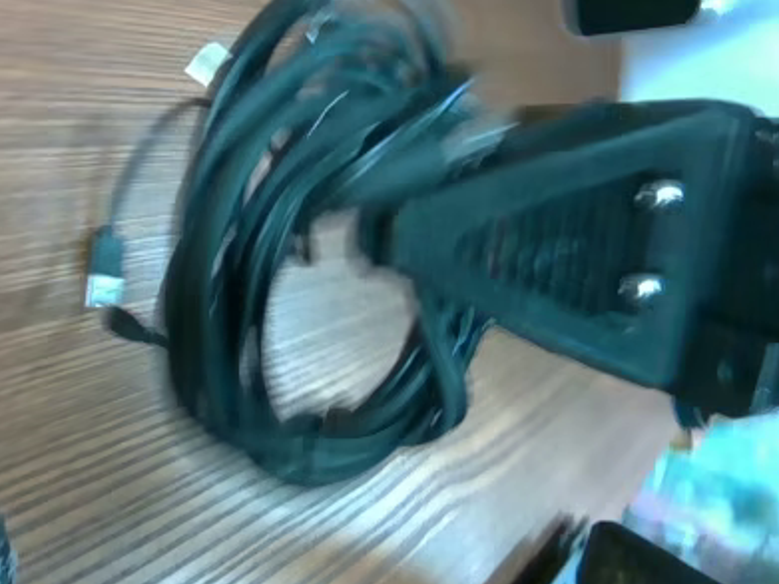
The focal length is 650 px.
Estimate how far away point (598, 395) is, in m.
0.618
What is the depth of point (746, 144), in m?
0.145
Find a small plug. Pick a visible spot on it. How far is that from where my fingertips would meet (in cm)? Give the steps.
Where the fingertips would meet: pixel (297, 549), depth ≈ 9.5 cm
Small plug: pixel (106, 278), depth ≈ 25.7 cm
Ahead = object depth - fingertip depth = 25.7 - 9.5 = 16.2 cm
Right of the fingertips ≈ -7.8 cm
Down from the fingertips ≈ -5.1 cm
Total distance = √(ahead² + right² + down²) = √(16.2² + (-7.8)² + (-5.1)²) = 18.7 cm
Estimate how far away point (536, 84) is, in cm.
57.4
